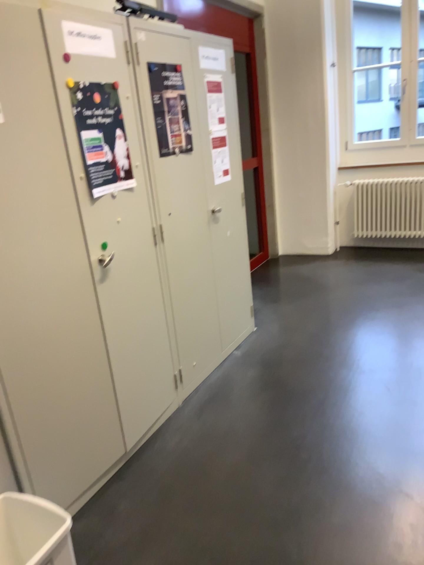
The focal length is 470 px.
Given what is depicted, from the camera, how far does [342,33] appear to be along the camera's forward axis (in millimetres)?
4562

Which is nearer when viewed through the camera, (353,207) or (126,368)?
(126,368)

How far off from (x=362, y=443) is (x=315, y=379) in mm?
599

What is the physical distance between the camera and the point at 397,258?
15.1ft

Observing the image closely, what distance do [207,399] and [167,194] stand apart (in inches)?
44.2

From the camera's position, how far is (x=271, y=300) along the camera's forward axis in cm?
392

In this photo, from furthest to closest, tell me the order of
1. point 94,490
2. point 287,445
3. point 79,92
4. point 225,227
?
point 225,227 → point 287,445 → point 94,490 → point 79,92

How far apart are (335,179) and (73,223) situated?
371 centimetres

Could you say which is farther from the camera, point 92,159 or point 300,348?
point 300,348

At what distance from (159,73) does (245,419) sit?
174cm

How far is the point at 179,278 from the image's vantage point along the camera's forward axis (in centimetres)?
249

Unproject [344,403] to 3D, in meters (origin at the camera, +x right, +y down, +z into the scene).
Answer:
(0.68, 0.65, 2.40)

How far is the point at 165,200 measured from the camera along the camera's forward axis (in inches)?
92.1

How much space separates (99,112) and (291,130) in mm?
3278

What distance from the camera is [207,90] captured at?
2.62 meters

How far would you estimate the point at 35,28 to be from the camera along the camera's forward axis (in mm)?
1562

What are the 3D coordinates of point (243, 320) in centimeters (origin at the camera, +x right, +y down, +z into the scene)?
(22, 30, 324)

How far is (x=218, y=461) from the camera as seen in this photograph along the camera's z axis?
6.82 feet

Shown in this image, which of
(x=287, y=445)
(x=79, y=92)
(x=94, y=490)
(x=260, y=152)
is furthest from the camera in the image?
(x=260, y=152)

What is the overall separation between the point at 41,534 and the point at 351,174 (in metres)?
4.32

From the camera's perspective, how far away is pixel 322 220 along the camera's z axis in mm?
4938

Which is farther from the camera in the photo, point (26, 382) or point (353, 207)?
point (353, 207)

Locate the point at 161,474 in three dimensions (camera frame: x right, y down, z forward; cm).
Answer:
(-22, 86, 204)
